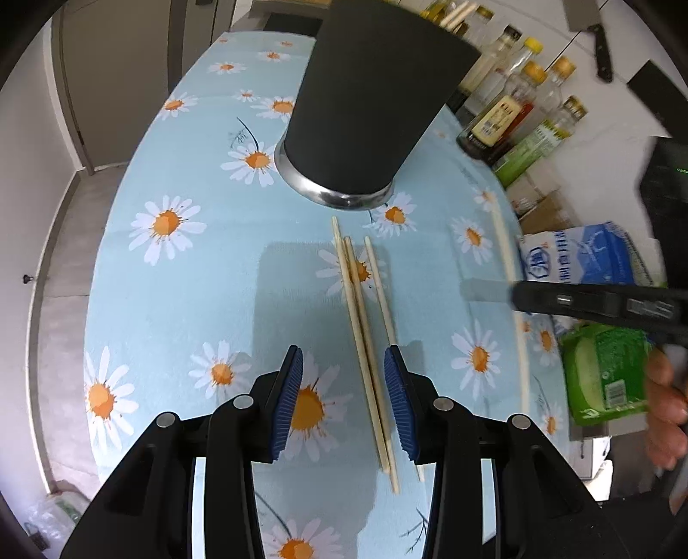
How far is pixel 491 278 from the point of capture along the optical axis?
0.253 meters

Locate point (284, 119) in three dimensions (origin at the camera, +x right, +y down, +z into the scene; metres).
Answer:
(-0.067, -0.185, 0.245)

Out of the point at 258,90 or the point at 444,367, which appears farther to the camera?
the point at 258,90

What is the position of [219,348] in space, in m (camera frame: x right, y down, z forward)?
(-0.077, 0.037, 0.146)

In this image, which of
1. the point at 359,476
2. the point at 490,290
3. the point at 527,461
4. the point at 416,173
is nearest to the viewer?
the point at 527,461

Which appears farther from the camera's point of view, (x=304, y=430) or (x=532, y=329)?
(x=532, y=329)

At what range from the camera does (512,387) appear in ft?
0.688

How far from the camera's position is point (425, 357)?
0.190m

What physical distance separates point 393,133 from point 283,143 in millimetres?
109

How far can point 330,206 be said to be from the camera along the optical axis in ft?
0.702

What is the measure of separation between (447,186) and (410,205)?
8.1cm

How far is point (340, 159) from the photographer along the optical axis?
0.594 ft

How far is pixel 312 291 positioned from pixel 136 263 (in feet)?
0.427

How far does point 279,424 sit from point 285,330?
0.093 m

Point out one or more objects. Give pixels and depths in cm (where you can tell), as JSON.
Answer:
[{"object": "daisy tablecloth", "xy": [193, 275], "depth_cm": 15.6}, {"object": "black utensil cup", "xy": [369, 107], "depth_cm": 13.8}, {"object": "cleaver", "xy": [589, 26]}]

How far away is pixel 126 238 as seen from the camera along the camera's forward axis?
0.475 feet

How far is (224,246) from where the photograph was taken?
17.1 centimetres

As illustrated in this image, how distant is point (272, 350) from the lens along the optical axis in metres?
0.157
